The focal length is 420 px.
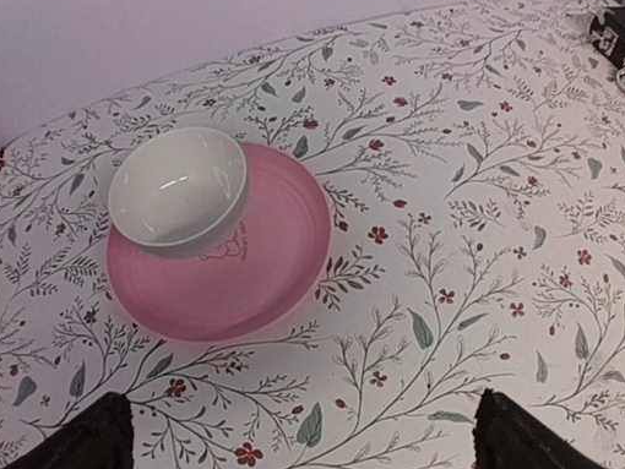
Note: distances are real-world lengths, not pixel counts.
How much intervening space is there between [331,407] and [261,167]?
0.723 ft

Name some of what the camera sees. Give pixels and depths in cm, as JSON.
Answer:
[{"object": "pink saucer", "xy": [273, 246], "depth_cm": 35.2}]

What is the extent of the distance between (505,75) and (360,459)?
1.509 feet

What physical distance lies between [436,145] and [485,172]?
0.189ft

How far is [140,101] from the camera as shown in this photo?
1.559 ft

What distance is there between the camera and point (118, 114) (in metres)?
0.465

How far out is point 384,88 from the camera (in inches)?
17.92

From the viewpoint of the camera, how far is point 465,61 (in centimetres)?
47.9

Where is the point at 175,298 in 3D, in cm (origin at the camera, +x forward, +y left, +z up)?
(32.9, 11.2, -5.3)

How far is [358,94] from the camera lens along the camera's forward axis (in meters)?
0.452

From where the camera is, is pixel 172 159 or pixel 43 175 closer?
pixel 172 159

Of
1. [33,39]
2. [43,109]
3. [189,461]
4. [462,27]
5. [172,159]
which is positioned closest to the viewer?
[189,461]

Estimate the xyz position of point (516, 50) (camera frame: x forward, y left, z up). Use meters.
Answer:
(0.491, -0.284, 0.249)

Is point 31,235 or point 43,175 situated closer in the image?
point 31,235

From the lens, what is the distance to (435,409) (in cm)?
27.8

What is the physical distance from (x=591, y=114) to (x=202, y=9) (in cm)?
49.6

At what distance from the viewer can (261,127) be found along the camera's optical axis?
0.432 metres

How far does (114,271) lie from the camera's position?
32.3 centimetres
